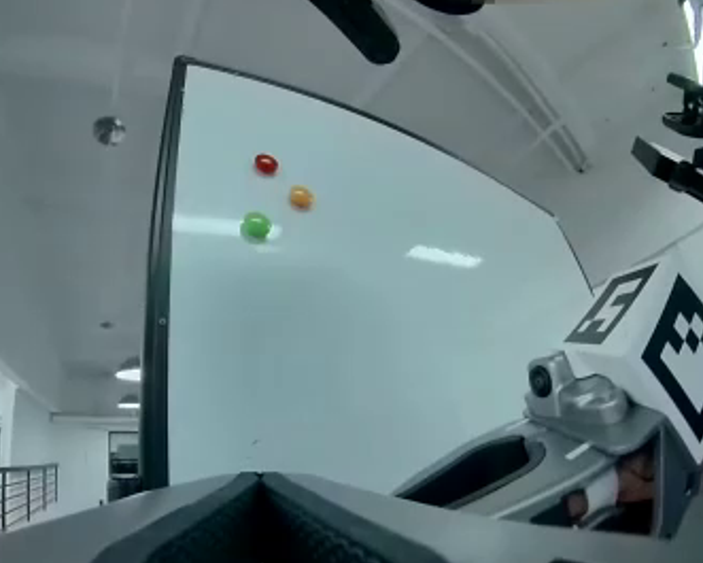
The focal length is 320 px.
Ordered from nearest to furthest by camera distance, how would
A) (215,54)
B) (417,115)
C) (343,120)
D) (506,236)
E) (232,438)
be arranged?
(232,438)
(343,120)
(506,236)
(215,54)
(417,115)

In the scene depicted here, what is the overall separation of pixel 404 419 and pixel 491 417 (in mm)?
153

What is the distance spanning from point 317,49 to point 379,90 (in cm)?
62.5

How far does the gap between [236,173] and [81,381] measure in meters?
4.78

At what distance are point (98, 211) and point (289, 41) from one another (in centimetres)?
226.4

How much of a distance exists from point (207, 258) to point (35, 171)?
10.319 feet

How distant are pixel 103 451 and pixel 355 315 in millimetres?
5345

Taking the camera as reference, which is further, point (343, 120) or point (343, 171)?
point (343, 120)

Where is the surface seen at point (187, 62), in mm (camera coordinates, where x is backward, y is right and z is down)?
(-415, -231, -355)

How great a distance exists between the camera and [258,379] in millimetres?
236

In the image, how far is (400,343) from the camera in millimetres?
348

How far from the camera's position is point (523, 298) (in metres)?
0.60

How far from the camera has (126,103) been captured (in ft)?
6.16

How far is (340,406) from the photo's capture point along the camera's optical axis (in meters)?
0.27

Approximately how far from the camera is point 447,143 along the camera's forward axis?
10.454 feet

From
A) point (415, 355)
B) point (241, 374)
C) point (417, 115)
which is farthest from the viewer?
point (417, 115)

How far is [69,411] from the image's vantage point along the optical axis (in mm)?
3205

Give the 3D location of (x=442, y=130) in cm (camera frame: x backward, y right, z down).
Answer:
(-303.8, 90.1, -142.0)

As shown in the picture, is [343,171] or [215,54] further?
[215,54]

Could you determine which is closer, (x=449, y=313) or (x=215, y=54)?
(x=449, y=313)

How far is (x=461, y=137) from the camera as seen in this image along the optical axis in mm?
3137

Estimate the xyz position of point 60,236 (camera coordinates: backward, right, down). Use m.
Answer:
(-2.362, -2.840, -0.554)

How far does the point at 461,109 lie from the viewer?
285.5 centimetres
